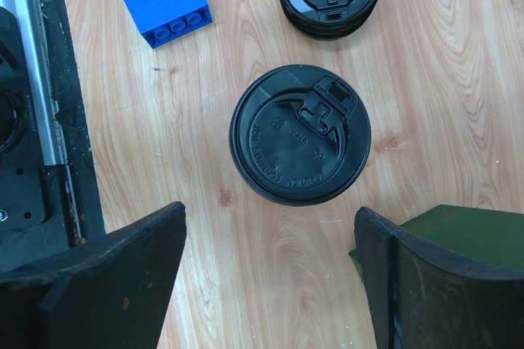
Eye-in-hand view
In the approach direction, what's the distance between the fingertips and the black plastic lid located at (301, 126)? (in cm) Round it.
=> 6cm from the fingertips.
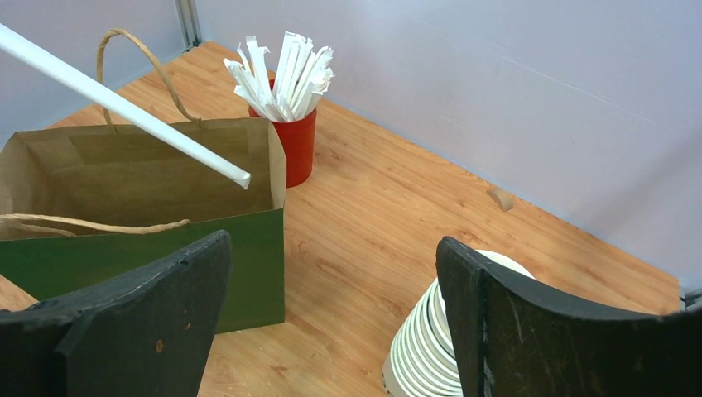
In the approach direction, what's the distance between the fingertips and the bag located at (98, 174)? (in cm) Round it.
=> 16cm from the fingertips.
